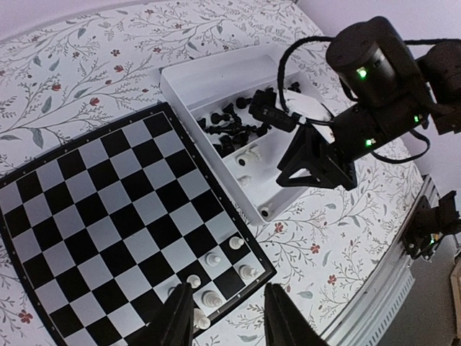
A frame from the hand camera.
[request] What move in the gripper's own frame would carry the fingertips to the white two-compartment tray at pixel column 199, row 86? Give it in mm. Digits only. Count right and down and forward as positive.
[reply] [-50, -44, 342]
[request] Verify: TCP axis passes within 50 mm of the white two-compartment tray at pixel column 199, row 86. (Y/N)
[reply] N.
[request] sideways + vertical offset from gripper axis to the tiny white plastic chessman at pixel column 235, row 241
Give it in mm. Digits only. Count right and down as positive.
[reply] [8, 119]
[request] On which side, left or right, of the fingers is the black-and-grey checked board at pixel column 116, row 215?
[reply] left
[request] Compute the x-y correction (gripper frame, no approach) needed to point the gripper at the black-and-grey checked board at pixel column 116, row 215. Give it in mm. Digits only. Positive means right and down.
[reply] [-130, 72]
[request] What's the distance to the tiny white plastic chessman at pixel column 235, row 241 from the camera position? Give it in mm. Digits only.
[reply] 293
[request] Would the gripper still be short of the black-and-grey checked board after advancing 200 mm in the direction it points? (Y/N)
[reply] N.
